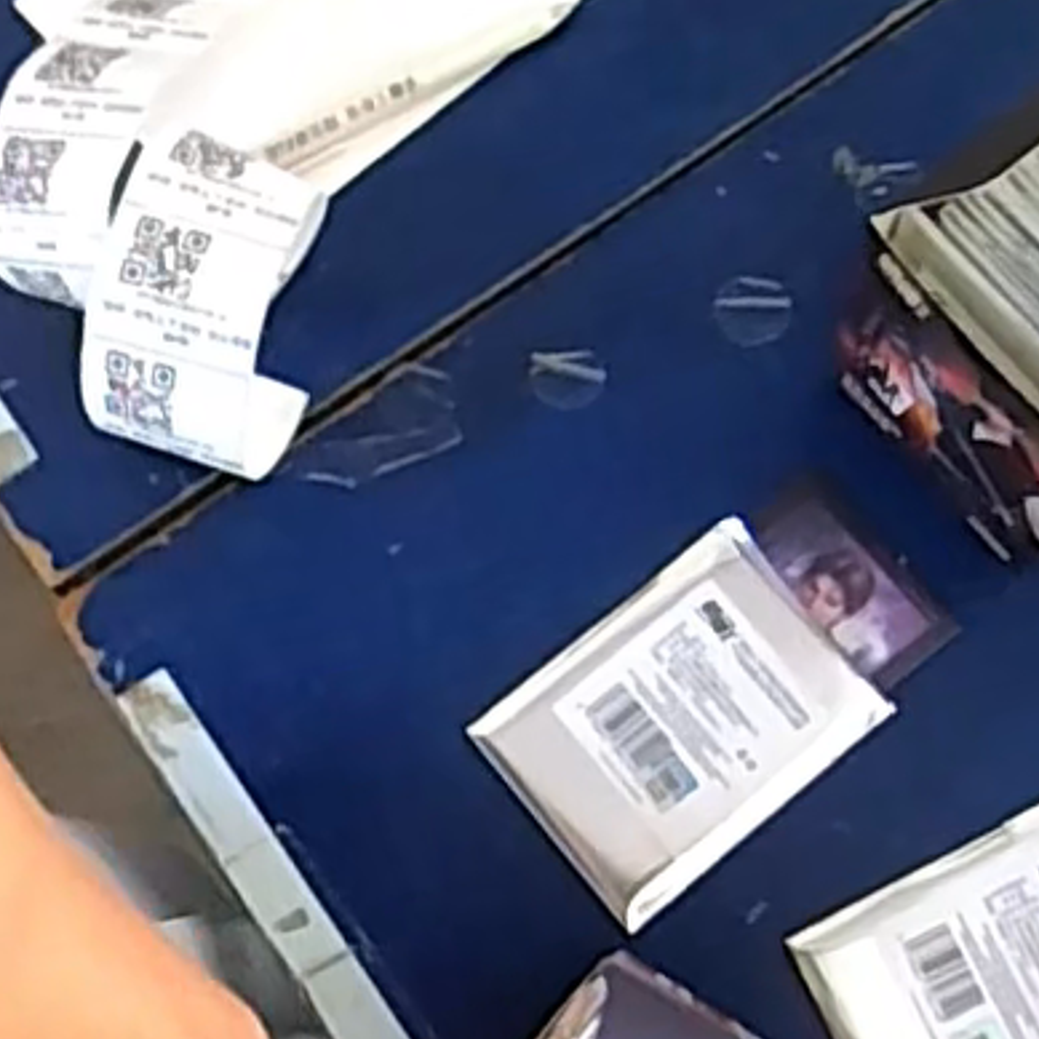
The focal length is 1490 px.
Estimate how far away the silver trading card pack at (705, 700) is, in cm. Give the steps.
Edges: (542, 830), (808, 614)
Actual size ≈ 10.5 cm
Size in pixels = sqrt((808 - 542)^2 + (830 - 614)^2) = 343 px
Depth = focal length * actual size / size in pixels = 1490 * 10.5 / 343 = 45.6 cm
